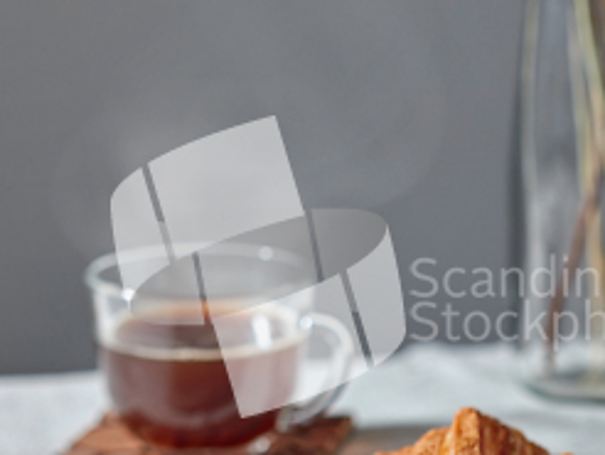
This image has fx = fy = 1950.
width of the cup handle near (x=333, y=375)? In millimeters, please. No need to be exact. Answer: Around 25 millimeters across.
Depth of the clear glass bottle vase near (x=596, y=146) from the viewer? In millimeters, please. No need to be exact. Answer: 874 millimeters from the camera.
